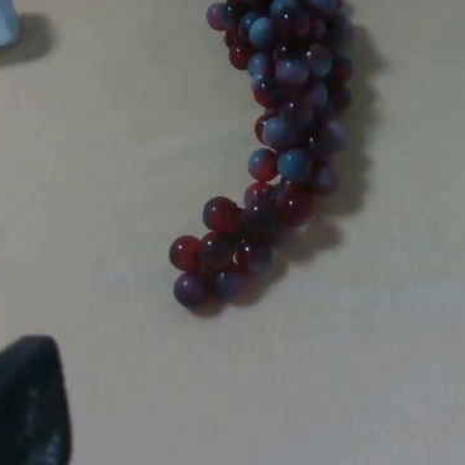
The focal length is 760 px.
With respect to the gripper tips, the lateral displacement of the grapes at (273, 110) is 1.3 inches left.
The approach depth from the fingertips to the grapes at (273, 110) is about 12.4 inches.
